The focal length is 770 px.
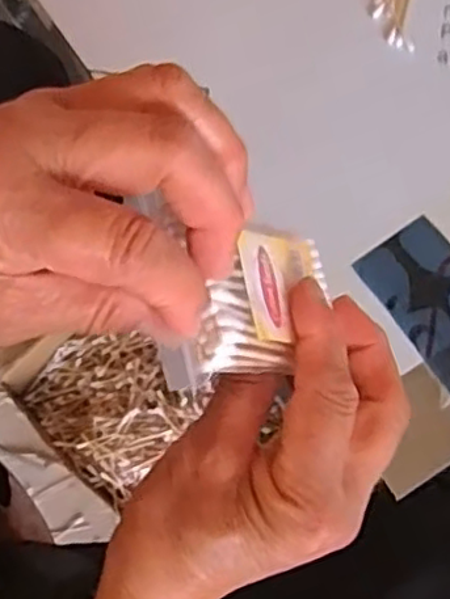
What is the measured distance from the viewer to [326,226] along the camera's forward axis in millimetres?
493

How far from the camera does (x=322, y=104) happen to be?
0.524 m

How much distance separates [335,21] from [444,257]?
18.4 cm

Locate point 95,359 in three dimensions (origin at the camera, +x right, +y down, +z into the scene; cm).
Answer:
(-15.3, 7.1, 89.8)

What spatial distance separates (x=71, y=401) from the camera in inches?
35.00

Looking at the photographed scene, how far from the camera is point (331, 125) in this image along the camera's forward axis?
0.518m

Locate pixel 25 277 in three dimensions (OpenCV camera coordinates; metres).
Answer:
(-0.058, -0.006, 0.224)

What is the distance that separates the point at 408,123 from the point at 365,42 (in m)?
0.069

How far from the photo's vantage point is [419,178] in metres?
0.507

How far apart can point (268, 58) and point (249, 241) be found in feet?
0.992

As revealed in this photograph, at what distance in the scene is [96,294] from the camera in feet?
0.762

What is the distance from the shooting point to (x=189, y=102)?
220 millimetres

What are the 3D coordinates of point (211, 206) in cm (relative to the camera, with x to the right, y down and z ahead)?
(-0.4, -2.6, 21.9)

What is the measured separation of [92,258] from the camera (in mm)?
203

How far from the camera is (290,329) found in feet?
0.893
